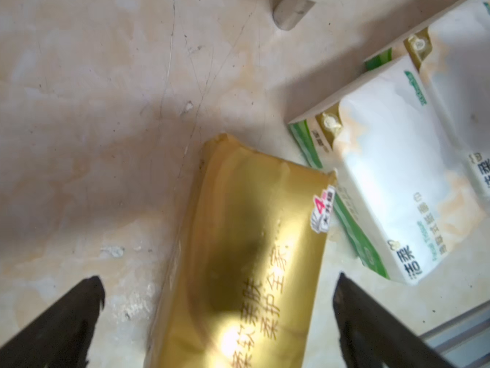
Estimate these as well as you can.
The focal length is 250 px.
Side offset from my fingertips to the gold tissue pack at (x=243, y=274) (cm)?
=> Right 1.5 cm.
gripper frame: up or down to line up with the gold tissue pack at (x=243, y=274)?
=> Down.
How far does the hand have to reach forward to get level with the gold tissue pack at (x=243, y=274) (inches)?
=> 0.9 in.
